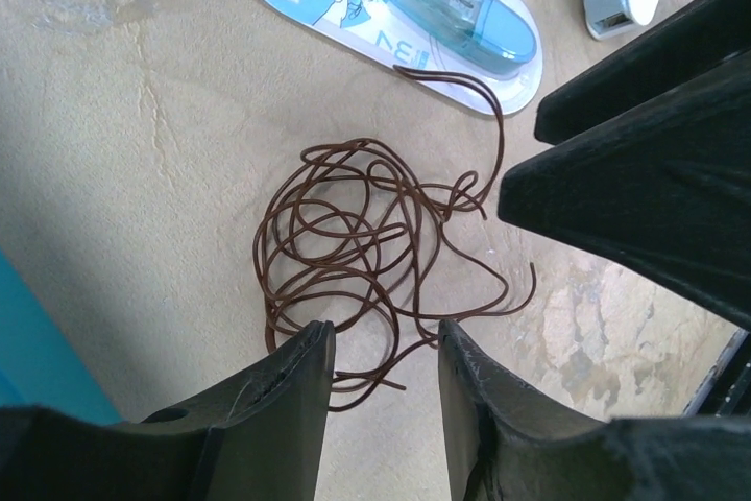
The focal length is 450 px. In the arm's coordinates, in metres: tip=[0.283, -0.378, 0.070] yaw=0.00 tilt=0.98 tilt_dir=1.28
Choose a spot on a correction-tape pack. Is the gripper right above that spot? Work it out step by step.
Correction-tape pack: pixel (474, 37)
Going straight down, the gripper lands at: (339, 321)
Gap right in the picture ≈ 0.056 m
Gap up in the picture ≈ 0.133 m
Picture right, in the arm's axes = (cos(yaw), sin(yaw)) = (cos(0.00), sin(0.00)) = (1.000, 0.000)
Picture up, in the arm's axes = (-sin(yaw), cos(yaw)) = (0.000, 1.000)
Move = gap right × picture right + gap up × picture up = 0.056 × (1.000, 0.000) + 0.133 × (0.000, 1.000) = (0.056, 0.133) m
Target = tip + move = (0.283, -0.378) + (0.056, 0.133) = (0.339, -0.245) m
Length of the move = √(0.056² + 0.133²) = 0.144 m
Lined up (within 0.02 m)? 0.144 ≥ 0.02, so no
